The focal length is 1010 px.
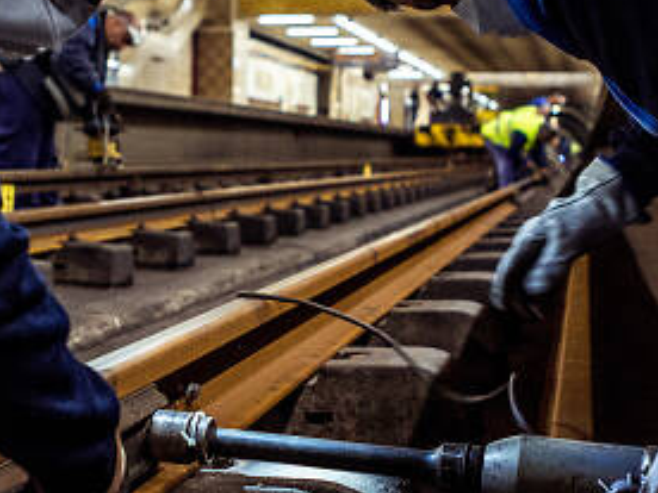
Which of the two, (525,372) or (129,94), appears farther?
(129,94)

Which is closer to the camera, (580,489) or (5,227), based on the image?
(5,227)

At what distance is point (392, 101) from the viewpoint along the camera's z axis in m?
46.7

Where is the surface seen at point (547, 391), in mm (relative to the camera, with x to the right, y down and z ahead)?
(607, 410, 2950)

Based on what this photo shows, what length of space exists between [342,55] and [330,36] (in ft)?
16.7

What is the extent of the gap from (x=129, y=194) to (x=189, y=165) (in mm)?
3717

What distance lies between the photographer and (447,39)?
1407 inches

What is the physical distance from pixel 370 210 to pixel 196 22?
1494 centimetres

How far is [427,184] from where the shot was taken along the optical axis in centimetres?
1440

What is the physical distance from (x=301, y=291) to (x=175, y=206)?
12.2ft

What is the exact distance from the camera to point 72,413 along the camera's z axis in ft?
4.09

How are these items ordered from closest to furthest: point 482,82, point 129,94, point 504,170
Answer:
point 129,94 → point 504,170 → point 482,82

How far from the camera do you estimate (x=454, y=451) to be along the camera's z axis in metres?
1.75

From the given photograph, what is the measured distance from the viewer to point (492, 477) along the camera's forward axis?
5.64ft

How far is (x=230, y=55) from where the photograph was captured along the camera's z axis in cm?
2516

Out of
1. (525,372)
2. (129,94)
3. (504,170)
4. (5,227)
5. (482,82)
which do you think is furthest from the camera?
(482,82)

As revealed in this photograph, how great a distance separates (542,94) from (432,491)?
140 feet

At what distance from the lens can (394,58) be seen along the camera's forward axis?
36460mm

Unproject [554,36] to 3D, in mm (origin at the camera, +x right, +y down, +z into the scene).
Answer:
(349, -330, 1637)

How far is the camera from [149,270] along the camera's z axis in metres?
5.26

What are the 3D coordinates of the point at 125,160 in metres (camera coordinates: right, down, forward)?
(-2.24, -0.94, 10.87)

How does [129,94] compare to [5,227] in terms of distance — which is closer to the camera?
[5,227]

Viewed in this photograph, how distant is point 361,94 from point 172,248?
37.7 m
